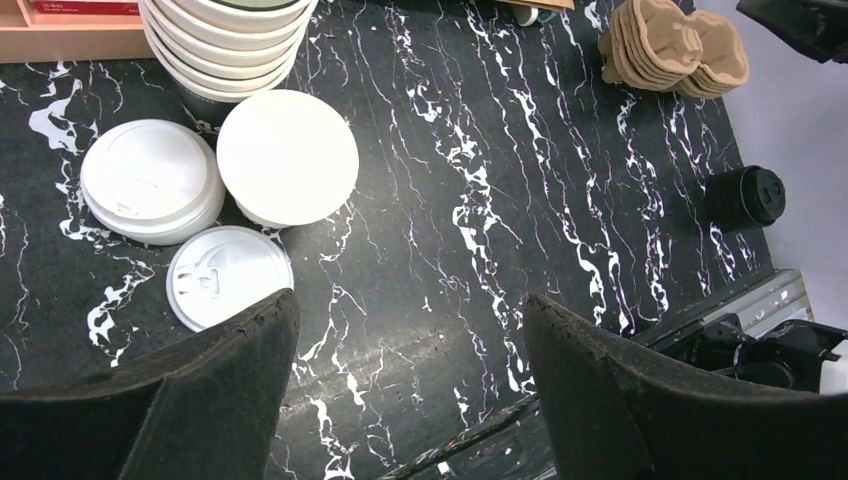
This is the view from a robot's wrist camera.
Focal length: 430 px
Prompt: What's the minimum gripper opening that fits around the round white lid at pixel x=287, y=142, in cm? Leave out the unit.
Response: 8.7

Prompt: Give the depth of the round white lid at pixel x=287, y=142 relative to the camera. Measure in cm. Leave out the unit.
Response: 27.4

